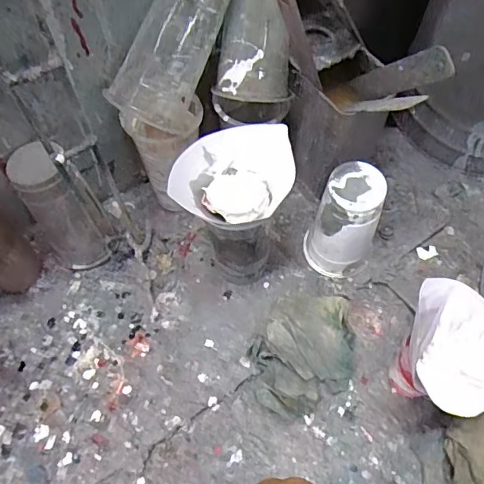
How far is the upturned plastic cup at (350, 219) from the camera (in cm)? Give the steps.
Edges: (371, 164), (324, 275)
Actual span ≈ 14.6 cm
Span in the image = √((371 − 324)² + (275 − 164)²) = 121 px
Focal length ≈ 470 px
Distance = focal length × actual span / span in the image = 470 × 14.6 / 121 = 56.7 cm
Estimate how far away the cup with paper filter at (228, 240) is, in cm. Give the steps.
Edges: (244, 125), (244, 281)
Actual span ≈ 18.2 cm
Span in the image = 281 − 125 = 156 px
Distance = focal length × actual span / span in the image = 470 × 18.2 / 156 = 54.8 cm
